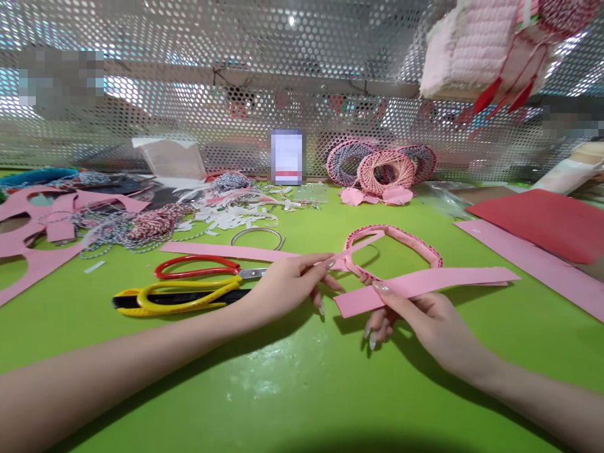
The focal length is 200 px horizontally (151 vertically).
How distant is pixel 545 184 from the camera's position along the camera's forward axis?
20.20 inches

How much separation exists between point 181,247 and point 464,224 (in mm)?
539

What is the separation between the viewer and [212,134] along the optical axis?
56.8 cm

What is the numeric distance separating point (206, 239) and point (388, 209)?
38.7cm

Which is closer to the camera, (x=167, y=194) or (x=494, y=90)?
(x=494, y=90)

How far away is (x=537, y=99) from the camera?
1.264 ft

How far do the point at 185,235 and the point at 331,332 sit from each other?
29.8cm

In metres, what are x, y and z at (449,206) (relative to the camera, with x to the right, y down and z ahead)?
(0.353, -0.063, 0.456)

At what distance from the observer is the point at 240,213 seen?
406mm

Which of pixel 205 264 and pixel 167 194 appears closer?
pixel 205 264

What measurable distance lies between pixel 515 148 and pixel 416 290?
2.824 ft

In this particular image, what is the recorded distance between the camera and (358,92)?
14.99 inches

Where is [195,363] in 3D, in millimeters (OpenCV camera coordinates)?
(-91, 156, 177)

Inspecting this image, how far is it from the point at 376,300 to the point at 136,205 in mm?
479

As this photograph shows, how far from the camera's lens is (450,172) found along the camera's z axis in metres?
0.647

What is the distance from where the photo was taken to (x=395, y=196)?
0.458 meters

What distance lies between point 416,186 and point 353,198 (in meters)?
0.213

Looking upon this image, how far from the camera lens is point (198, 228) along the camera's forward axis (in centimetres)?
36.7

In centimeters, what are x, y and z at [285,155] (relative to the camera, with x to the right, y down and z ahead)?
(-4.2, -24.6, 51.3)

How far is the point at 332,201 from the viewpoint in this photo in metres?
0.463
